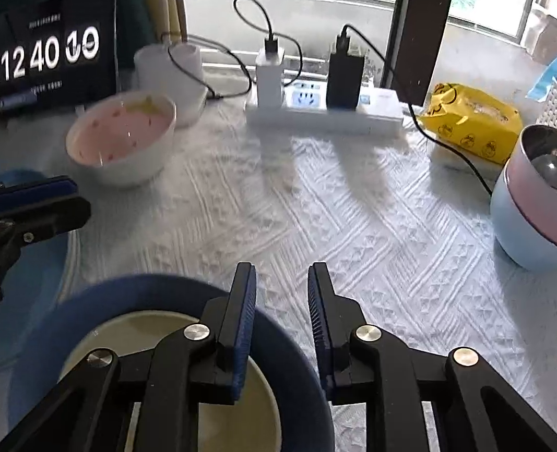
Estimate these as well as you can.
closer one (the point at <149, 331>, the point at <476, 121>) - The point at <149, 331>.
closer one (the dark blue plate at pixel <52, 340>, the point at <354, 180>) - The dark blue plate at pixel <52, 340>.
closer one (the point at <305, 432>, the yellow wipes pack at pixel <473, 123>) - The point at <305, 432>.
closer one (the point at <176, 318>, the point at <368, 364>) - The point at <368, 364>.
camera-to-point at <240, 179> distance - 12.5 in.
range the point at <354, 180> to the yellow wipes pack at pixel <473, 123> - 5.8 in.
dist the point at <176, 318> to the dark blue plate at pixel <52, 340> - 3.1 in.
